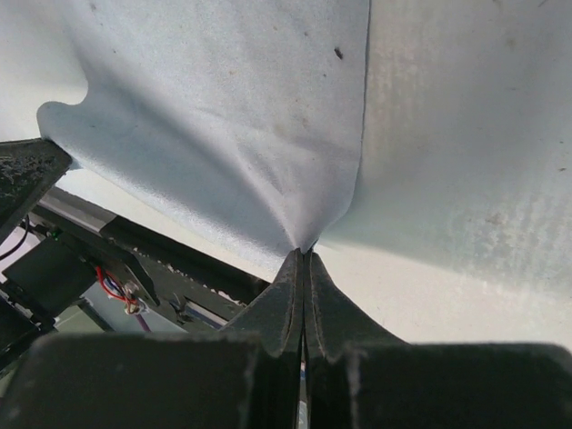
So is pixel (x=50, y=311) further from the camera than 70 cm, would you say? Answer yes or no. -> No.
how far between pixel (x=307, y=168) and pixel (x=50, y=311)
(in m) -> Approx. 0.340 m.
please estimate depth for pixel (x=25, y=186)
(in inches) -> Approx. 6.1 in.
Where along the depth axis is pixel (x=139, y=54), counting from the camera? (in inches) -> Approx. 5.8 in.
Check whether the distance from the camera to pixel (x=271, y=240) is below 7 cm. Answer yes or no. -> No.
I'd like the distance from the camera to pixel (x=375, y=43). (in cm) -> Approx. 8.9 cm.
